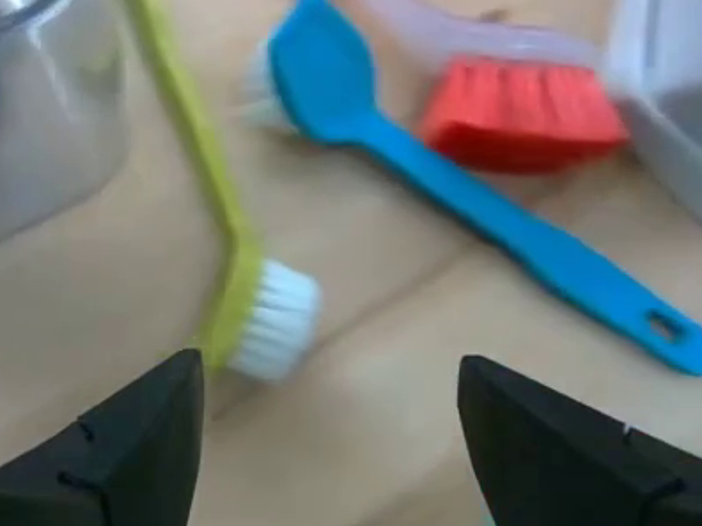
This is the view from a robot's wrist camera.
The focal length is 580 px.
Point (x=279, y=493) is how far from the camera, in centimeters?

18.2 centimeters

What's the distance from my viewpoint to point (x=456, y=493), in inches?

7.7 inches

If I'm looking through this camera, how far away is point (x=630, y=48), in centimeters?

22.7 centimeters

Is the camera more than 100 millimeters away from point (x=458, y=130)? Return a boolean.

true

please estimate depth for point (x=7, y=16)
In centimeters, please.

19.2 centimeters

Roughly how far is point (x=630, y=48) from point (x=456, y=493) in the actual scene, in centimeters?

17.4 centimeters

